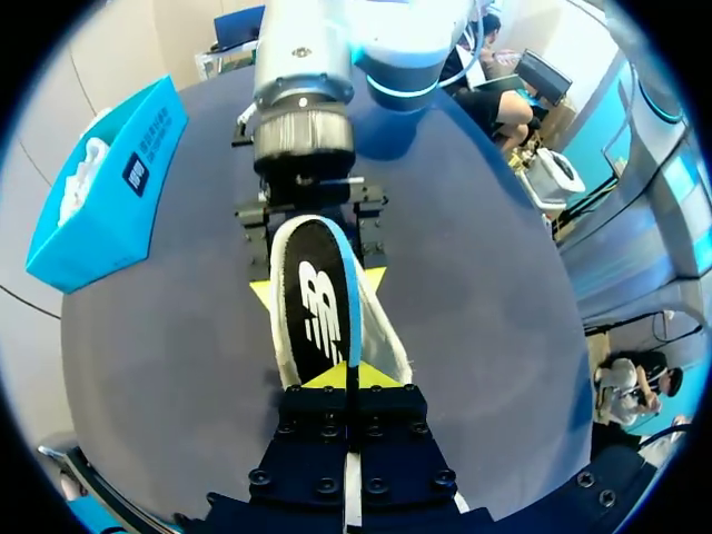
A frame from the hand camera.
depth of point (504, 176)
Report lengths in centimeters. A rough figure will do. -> 35 cm.
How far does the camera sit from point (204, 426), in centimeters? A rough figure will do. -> Estimated at 18 cm.
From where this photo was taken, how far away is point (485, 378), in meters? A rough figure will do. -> I'd estimate 0.22 m.
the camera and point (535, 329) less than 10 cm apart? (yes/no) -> No.
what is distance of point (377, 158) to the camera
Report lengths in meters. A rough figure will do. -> Roughly 0.32 m.
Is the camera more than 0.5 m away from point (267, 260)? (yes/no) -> No.
